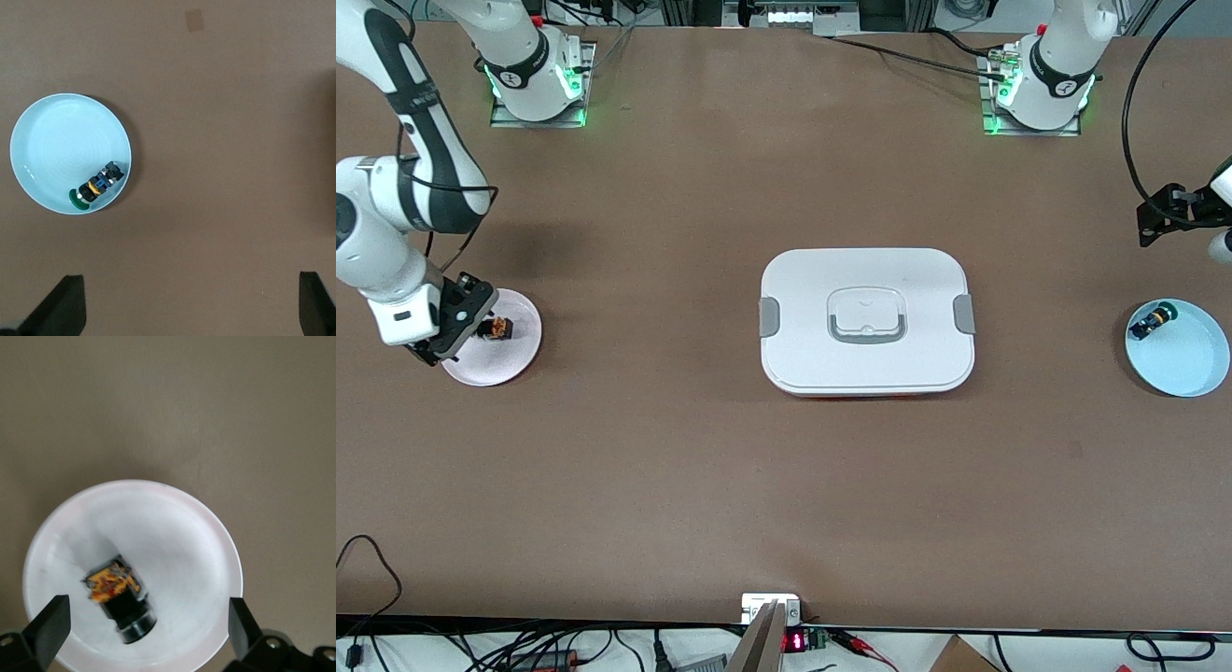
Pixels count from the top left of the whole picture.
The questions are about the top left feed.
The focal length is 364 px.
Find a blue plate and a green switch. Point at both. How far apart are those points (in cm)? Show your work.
Blue plate: at (37, 176), depth ≈ 56.4 cm
Green switch: at (97, 185), depth ≈ 52.5 cm
Difference in the image plane ≈ 10.8 cm
Depth difference = 56.4 - 52.5 = 3.9 cm
Distance = sqrt(difference in the image plane^2 + depth difference^2) = sqrt(10.8^2 + 3.9^2) = 11.5 cm
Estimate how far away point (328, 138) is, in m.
0.541
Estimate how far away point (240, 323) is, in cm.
58.9
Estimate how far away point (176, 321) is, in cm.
59.3
